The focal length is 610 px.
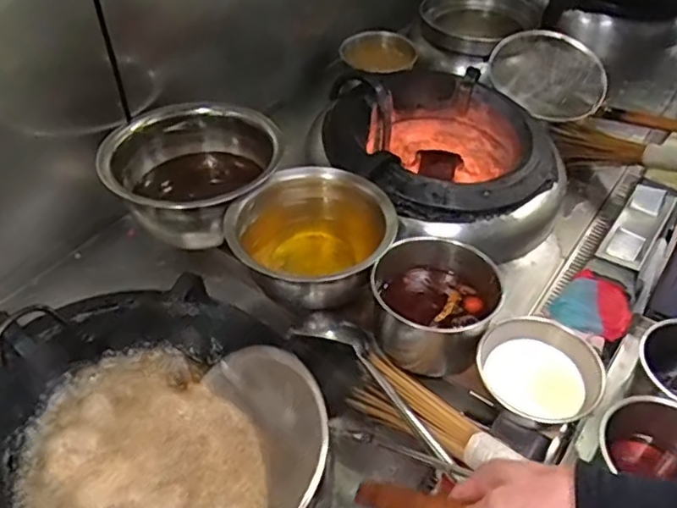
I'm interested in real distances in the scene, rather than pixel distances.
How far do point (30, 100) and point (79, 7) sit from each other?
0.616 ft

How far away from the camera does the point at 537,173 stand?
46.46 inches

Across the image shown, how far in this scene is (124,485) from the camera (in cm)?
74.4

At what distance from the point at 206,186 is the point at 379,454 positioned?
2.059ft

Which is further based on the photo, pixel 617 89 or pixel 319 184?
pixel 617 89

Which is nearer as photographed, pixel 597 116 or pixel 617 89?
pixel 597 116

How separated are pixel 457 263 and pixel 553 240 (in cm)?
35.7

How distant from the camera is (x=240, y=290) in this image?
1.123 m

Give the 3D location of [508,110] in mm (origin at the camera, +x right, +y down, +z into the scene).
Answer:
(368, -311, 1319)

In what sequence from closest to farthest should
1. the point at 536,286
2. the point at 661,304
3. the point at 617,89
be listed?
the point at 536,286 < the point at 617,89 < the point at 661,304

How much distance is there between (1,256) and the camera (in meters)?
1.119

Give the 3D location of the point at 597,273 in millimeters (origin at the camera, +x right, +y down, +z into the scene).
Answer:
(447, 33, 1048)

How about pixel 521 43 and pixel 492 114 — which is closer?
pixel 492 114

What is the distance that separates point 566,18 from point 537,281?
3.443 feet

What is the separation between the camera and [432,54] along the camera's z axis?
1.565m

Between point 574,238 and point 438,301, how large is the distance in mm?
421

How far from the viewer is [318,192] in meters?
1.008

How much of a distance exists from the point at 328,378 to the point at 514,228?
0.459 m

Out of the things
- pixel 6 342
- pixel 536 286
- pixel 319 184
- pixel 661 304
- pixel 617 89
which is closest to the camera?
pixel 6 342

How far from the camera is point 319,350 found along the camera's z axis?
0.987 meters

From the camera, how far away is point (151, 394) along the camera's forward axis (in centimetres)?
83.3

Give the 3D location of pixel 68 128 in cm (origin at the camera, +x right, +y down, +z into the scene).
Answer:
(-48.1, -22.3, 108.1)

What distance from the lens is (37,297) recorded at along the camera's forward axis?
1156 millimetres
